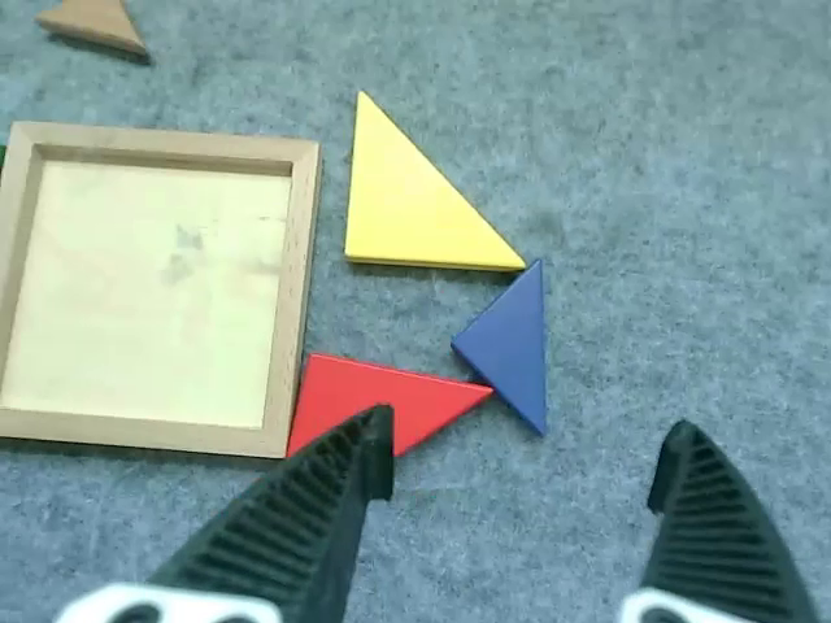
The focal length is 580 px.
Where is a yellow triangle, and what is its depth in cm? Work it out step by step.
Pixel: (410, 219)
Edge pixels: (355, 261), (444, 177)
Apparent span = √((444 − 355)² + (261 − 177)²) = 122 px
Physical span ≈ 4.8 cm
Depth = focal length × physical span / apparent span = 580 × 4.8 / 122 = 22.8 cm
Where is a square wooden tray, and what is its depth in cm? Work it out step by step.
Pixel: (157, 245)
Edge pixels: (140, 445), (163, 131)
Apparent span = √((163 − 140)² + (445 − 131)²) = 315 px
Physical span ≈ 12.1 cm
Depth = focal length × physical span / apparent span = 580 × 12.1 / 315 = 22.3 cm
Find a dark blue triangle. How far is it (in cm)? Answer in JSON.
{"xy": [503, 343], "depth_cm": 21.8}
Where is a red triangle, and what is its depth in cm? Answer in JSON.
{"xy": [342, 386], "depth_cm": 21.3}
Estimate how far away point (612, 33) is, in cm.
24.9
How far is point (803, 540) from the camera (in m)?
0.215
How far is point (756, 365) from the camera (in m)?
0.225
